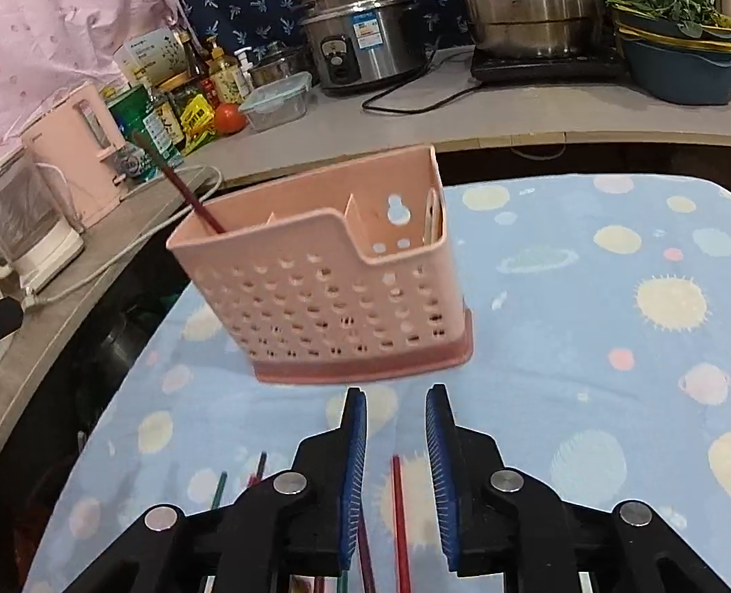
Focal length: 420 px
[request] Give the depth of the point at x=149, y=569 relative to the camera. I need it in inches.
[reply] 2.1 inches or so.
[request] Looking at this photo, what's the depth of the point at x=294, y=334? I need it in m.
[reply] About 0.300 meters from the camera.
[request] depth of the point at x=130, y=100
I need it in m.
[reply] Roughly 0.705 meters from the viewpoint.
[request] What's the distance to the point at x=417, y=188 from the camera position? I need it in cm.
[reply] Somewhere near 27.5 centimeters.
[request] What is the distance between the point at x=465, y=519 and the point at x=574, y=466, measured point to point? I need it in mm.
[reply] Around 188 millimeters, point to point.
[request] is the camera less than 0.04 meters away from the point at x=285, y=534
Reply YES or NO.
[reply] NO
